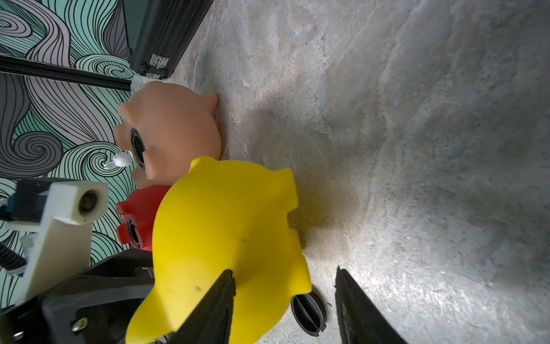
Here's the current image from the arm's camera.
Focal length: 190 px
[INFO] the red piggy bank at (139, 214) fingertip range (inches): 10.5
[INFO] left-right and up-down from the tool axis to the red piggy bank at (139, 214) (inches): 7.9 to the left, 3.4 down
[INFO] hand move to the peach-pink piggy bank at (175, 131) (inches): 4.4 to the left, 1.2 up, 5.3 forward
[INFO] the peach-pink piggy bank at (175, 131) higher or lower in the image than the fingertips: higher
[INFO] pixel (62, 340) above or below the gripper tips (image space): below
